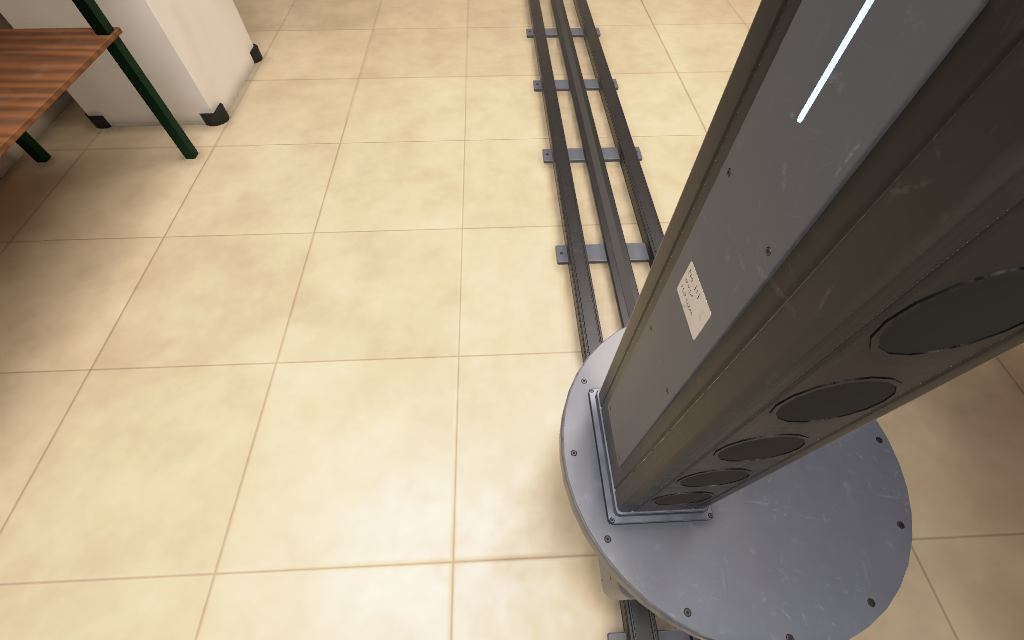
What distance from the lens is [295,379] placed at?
0.931 meters

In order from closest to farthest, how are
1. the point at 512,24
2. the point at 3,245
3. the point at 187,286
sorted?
the point at 187,286 < the point at 3,245 < the point at 512,24

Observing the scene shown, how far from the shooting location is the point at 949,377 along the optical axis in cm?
22.9

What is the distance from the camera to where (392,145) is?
1.391m

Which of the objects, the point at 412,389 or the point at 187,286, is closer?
the point at 412,389

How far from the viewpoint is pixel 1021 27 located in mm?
111

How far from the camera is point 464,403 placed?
902 mm

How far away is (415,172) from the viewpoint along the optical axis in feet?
4.320

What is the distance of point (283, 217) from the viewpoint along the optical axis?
120.6 centimetres

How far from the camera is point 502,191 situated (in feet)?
4.167

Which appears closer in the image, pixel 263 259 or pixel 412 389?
pixel 412 389

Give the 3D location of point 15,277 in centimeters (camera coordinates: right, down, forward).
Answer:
(-124.3, -10.6, 108.4)

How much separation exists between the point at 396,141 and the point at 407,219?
369 millimetres

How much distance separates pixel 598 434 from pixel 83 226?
1478 mm

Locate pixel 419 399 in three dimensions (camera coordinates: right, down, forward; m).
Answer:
(-0.194, 0.167, 0.907)

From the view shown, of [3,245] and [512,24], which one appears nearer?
[3,245]

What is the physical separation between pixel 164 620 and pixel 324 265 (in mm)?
752

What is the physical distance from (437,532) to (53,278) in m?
1.166

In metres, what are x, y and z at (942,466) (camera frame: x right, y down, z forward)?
(0.830, 0.282, 0.835)

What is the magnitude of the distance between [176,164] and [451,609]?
1474mm

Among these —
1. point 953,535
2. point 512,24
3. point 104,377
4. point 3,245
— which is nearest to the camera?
point 953,535

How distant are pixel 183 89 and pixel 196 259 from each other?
0.644 m

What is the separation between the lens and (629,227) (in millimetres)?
1190
